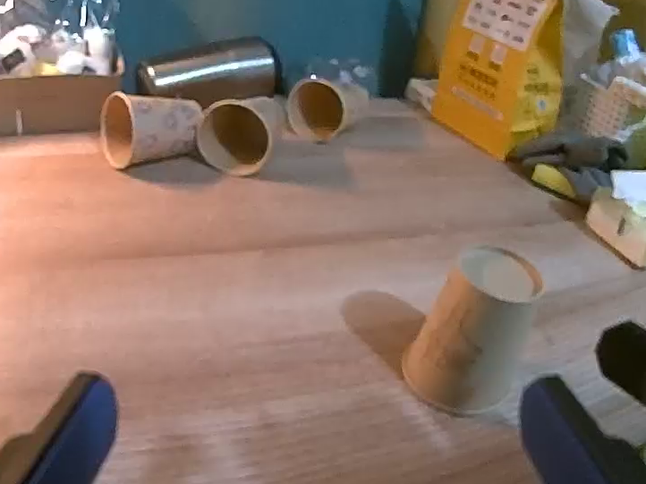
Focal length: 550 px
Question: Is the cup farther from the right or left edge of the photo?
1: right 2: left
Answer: 2

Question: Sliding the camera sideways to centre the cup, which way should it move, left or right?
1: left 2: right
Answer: 2

